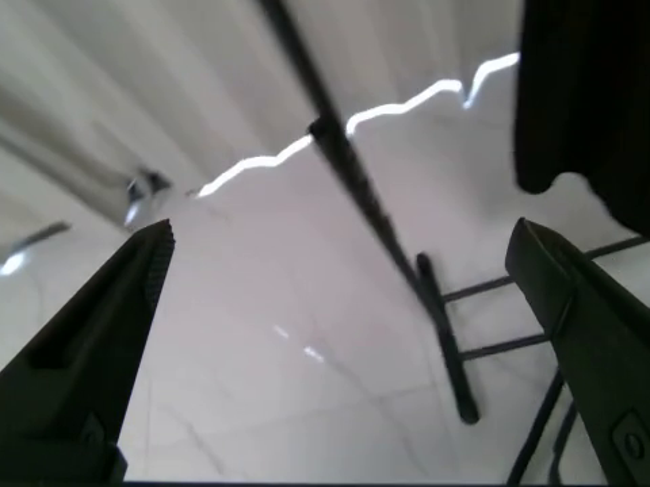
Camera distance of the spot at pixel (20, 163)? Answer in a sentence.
The spot at pixel (20, 163) sits 122.8 cm from the camera.
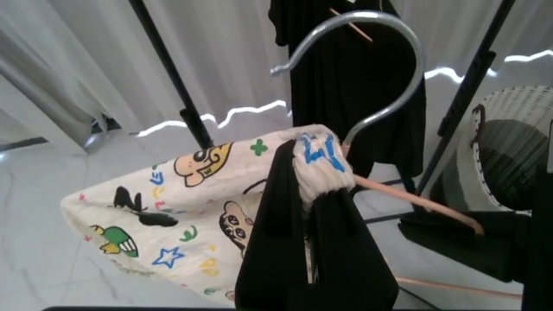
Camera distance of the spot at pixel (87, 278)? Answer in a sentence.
The spot at pixel (87, 278) sits 124.1 cm from the camera.
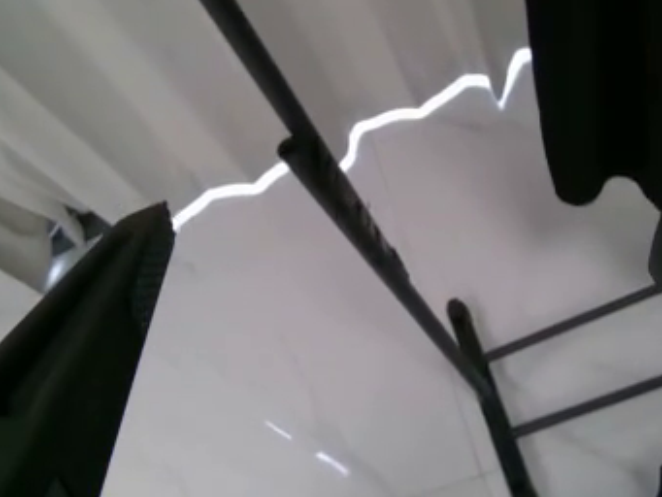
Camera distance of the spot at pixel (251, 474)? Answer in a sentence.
The spot at pixel (251, 474) sits 122.7 cm from the camera.
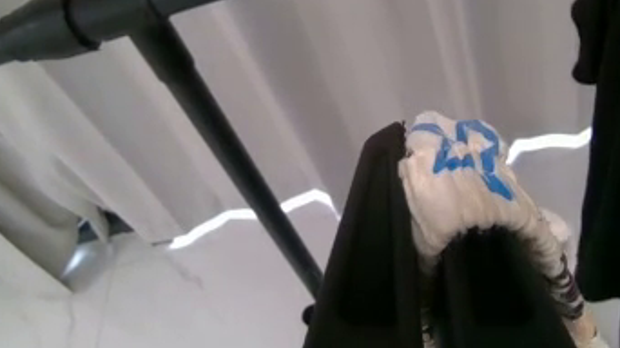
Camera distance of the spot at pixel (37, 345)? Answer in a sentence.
The spot at pixel (37, 345) sits 167.2 cm from the camera.
